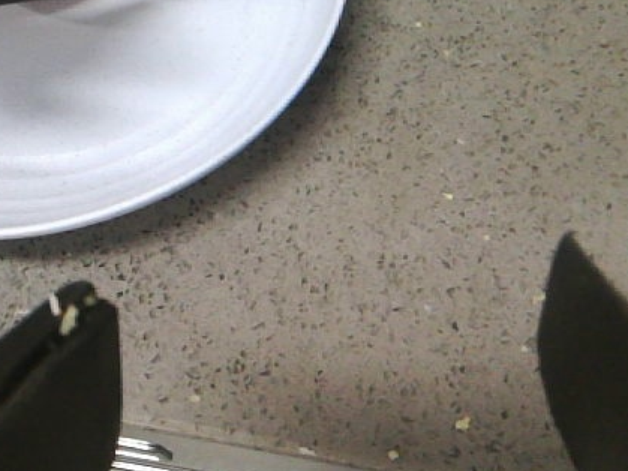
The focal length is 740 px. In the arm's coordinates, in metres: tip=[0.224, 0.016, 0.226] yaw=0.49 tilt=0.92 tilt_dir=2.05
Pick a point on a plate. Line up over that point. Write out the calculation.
Plate: at (20, 120)
Going straight down, the gripper lands at: (324, 449)
Error right in the picture ~ -0.106 m
Error up in the picture ~ 0.109 m
Picture right, in the arm's axes = (cos(yaw), sin(yaw)) = (cos(0.49), sin(0.49)) = (0.882, 0.471)
Picture up, in the arm's axes = (-sin(yaw), cos(yaw)) = (-0.471, 0.882)
Move = error right * picture right + error up * picture up = -0.106 * (0.882, 0.471) + 0.109 * (-0.471, 0.882) = (-0.145, 0.046) m
New position = tip + move = (0.224, 0.016) + (-0.145, 0.046) = (0.079, 0.062) m
Distance to move = sqrt((-0.145)**2 + 0.046**2) = 0.152 m
Lined up already (within 0.02 m)? 0.152 >= 0.02, so no
